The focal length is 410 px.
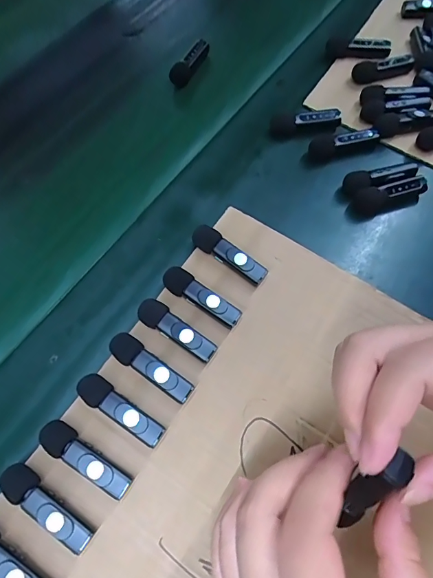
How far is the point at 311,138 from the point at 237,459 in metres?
0.280

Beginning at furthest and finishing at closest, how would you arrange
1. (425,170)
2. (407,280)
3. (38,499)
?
(425,170), (407,280), (38,499)

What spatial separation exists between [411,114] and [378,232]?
0.124 meters

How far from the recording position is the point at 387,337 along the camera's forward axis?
0.181 m

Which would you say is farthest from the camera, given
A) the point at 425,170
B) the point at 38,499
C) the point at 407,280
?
the point at 425,170

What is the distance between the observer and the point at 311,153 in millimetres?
371

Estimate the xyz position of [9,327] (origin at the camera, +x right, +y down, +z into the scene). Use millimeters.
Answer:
(-163, 31, 321)

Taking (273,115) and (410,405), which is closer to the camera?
(410,405)

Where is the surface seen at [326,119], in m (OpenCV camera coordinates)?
(0.102, -0.156, 0.374)

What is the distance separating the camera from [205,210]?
34.6cm

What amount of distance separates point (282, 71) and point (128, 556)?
1.419 feet

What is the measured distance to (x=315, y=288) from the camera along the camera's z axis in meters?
0.318

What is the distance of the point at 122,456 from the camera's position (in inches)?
10.50

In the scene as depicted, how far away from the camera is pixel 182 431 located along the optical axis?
0.896 feet

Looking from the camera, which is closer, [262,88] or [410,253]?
[410,253]

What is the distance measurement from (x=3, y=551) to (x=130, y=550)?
71mm

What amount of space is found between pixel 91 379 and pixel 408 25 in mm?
488

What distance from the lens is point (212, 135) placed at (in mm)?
390

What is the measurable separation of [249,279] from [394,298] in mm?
115

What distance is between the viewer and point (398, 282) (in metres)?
0.322

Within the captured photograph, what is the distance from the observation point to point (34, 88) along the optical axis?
0.673 metres

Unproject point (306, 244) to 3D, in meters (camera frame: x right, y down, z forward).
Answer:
(0.074, -0.036, 0.334)

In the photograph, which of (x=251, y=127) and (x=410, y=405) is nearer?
(x=410, y=405)
